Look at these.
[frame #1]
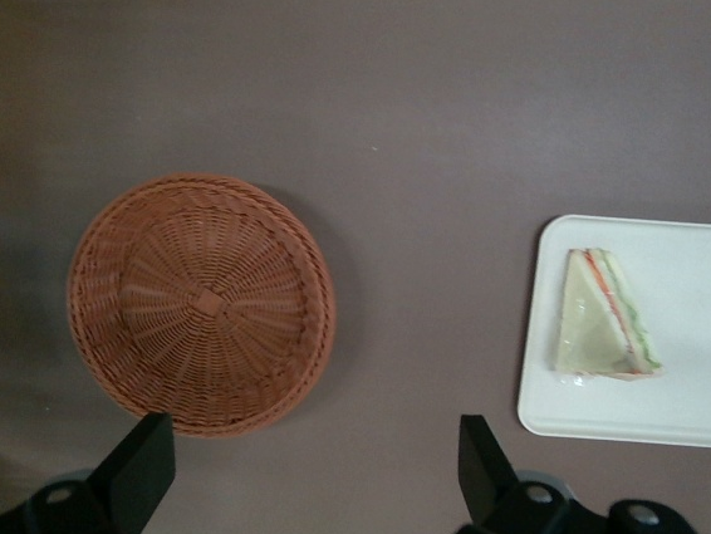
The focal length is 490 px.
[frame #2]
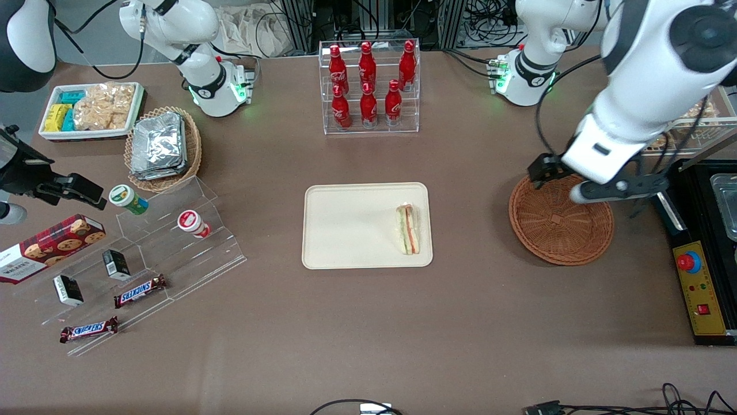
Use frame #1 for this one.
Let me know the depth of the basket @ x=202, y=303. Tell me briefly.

Depth: 562 mm.

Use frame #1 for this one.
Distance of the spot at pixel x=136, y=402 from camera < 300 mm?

No.

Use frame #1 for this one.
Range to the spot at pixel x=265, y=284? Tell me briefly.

Depth: 555 mm.

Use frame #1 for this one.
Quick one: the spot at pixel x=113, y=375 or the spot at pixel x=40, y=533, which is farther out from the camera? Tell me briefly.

The spot at pixel x=113, y=375 is farther.

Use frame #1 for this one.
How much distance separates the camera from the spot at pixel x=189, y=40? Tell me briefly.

Approximately 528 mm.

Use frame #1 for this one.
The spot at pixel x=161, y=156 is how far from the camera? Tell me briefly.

549 mm from the camera.

